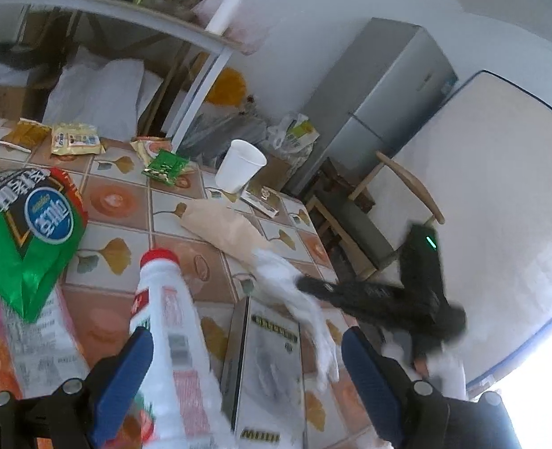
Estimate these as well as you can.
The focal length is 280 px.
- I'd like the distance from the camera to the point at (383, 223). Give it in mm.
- Depth: 1690 millimetres.
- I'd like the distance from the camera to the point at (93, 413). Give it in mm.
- Depth: 52 millimetres.
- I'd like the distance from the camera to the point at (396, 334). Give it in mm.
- Depth: 234 millimetres.
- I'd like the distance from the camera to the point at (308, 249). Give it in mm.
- Depth: 534 millimetres.
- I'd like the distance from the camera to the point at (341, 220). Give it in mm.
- Depth: 1031 millimetres.
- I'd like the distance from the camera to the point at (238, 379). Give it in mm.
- Depth: 205 millimetres.
